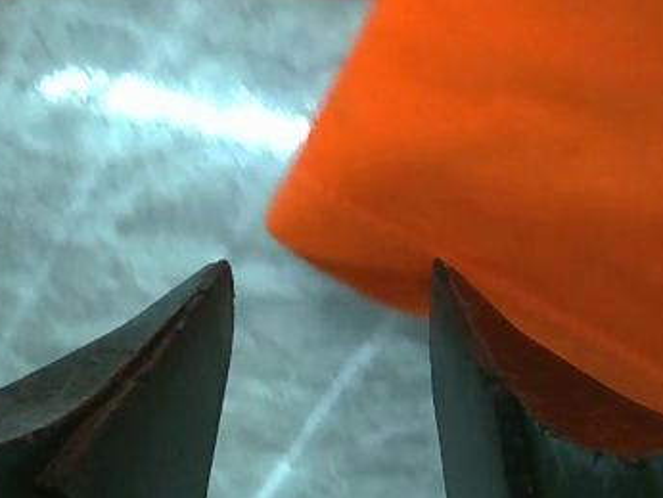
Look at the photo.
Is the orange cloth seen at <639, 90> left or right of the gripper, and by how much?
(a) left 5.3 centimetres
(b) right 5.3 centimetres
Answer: (b)
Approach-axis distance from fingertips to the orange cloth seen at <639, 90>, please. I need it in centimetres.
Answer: 1.3 centimetres
